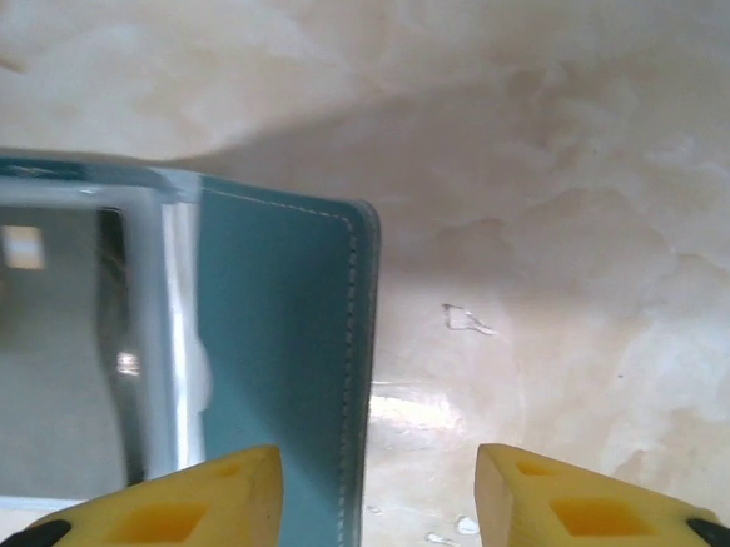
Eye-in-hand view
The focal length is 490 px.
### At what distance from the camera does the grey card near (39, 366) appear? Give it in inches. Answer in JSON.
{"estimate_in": 5.3}

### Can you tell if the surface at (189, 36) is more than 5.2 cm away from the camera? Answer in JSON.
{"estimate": true}

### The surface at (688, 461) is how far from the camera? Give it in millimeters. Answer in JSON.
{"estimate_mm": 153}

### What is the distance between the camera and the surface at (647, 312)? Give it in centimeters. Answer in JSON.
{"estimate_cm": 14.2}

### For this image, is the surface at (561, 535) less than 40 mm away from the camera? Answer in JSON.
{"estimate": false}

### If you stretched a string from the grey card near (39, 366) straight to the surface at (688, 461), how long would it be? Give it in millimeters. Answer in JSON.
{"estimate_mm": 197}

